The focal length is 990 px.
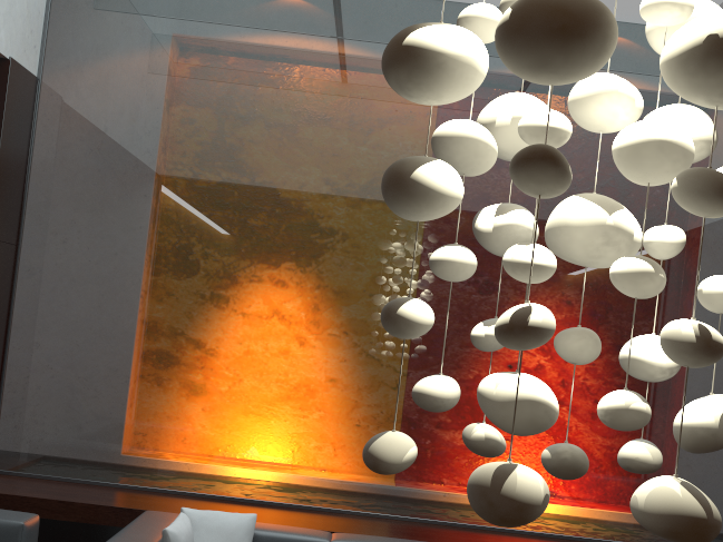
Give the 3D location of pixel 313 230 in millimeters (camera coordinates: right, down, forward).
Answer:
(-291, -242, 6047)

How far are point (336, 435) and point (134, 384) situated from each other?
127 centimetres

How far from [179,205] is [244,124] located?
633 millimetres

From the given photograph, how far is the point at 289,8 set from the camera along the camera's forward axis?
20.1 feet

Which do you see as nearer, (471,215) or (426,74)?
(426,74)

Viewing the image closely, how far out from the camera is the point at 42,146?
6.09 m

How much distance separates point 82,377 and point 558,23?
208 inches

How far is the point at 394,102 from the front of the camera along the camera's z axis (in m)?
6.09

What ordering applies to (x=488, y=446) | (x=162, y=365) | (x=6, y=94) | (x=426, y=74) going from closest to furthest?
1. (x=426, y=74)
2. (x=488, y=446)
3. (x=6, y=94)
4. (x=162, y=365)

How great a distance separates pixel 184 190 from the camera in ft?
19.9

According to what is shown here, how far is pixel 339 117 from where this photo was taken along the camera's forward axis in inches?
240

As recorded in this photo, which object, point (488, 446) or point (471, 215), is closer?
point (488, 446)

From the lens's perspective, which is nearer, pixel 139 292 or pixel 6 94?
pixel 6 94

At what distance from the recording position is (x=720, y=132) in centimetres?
607

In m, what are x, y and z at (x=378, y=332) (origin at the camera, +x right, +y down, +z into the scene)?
(0.10, 0.37, 6.00)

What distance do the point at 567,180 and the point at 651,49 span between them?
5260 millimetres

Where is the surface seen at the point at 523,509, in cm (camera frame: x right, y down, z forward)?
(19, 29, 117)

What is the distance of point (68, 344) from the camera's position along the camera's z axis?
6.01 metres

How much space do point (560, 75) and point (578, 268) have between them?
4.92 m

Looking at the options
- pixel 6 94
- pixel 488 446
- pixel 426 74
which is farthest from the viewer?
pixel 6 94

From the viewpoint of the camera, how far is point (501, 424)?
142 centimetres

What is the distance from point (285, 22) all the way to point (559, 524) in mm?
3489

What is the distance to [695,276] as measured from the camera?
6.01 metres
